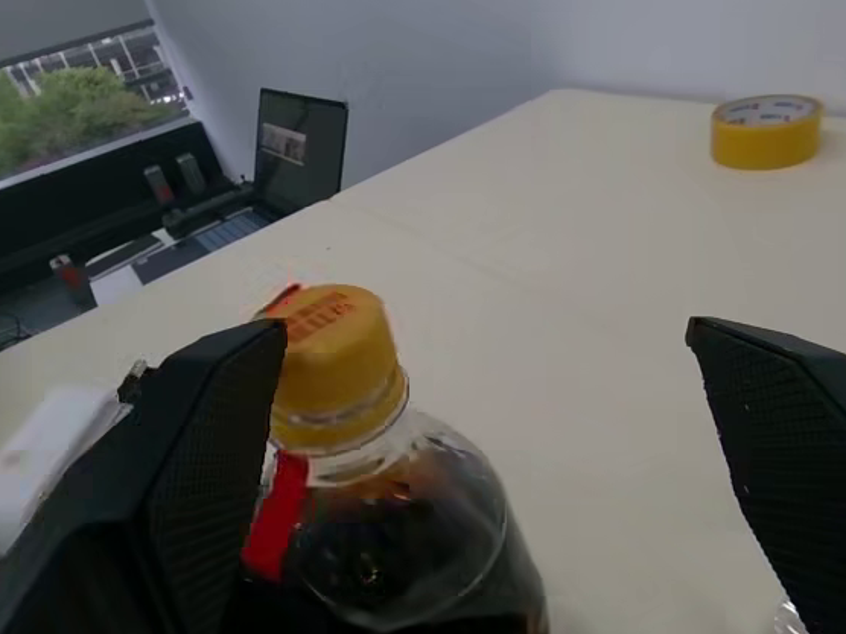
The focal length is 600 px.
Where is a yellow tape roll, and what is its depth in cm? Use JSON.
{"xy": [770, 131], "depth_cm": 50.9}
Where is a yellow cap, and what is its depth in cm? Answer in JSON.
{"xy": [340, 385], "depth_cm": 10.2}
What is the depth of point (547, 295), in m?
0.443
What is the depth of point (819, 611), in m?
0.071
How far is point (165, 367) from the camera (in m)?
0.074
